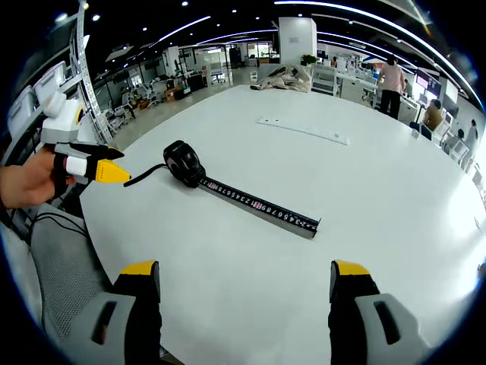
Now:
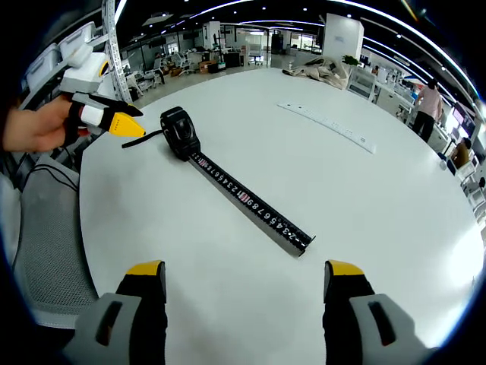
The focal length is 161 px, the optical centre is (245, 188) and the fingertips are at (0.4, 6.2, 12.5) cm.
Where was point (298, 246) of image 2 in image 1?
[310, 229]
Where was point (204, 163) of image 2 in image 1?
[214, 185]
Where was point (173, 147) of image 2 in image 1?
[181, 177]
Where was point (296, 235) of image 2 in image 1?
[306, 222]
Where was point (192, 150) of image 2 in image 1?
[199, 177]
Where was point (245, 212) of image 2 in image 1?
[262, 216]
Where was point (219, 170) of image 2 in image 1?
[229, 189]
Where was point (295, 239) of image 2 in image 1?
[306, 225]
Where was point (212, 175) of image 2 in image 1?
[224, 194]
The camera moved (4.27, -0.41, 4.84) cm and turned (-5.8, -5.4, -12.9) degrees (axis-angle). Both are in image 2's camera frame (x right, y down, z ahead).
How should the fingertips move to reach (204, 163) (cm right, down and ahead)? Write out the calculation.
In image 1: (214, 185)
Lens distortion: small
With the camera's turn undone = (214, 185) rotated by (5.8, 5.4, 12.9) degrees = (232, 164)
Shift in x = 232 - 204 = 28 px
Pixels from centre = 232 - 245 = -13 px
Depth = (focal length × move right - pixels from centre × move ahead) / shift = (161 × 4.27 - (-13) × 4.84) / 28 = (687.47 - (-62.92)) / 28 = 750.39 / 28 = 26.8 cm
Right of the camera ≈ -7.1 cm
Down from the camera ≈ -4.3 cm
Offset = (right, down, depth) - fingertips = (-7.1, -4.3, 26.8) - (0.4, 6.2, 12.5) = (-7.5, -10.5, 14.3) cm
If I closed now, would that point be between the fingertips? no
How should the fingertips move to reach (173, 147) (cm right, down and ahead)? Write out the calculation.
In image 1: (181, 177)
Lens distortion: too large to triangulate
Depth ≈ 26.9 cm
Right of the camera ≈ -13.3 cm
Down from the camera ≈ -7.6 cm
Offset = (right, down, depth) - fingertips = (-13.3, -7.6, 26.9) - (0.4, 6.2, 12.5) = (-13.7, -13.8, 14.4) cm
If I closed now, would that point be between the fingertips? no
